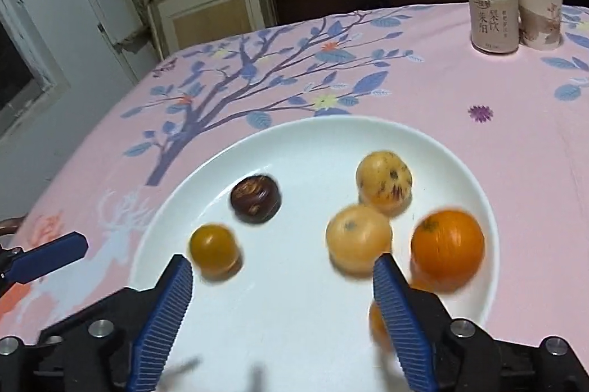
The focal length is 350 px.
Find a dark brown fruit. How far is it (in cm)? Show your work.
Position in the image: (255, 198)
Edges: (238, 216), (274, 180)
Size in pixels = √((274 - 238)² + (216 - 180)²) = 51 px
Real size ≈ 4.1 cm
Distance = focal length × real size / size in pixels = 350 × 4.1 / 51 = 28.1 cm
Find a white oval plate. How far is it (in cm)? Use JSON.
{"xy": [277, 360], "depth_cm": 19.3}
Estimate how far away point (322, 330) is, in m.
0.201
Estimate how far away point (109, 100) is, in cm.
141.8
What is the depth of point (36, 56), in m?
1.122
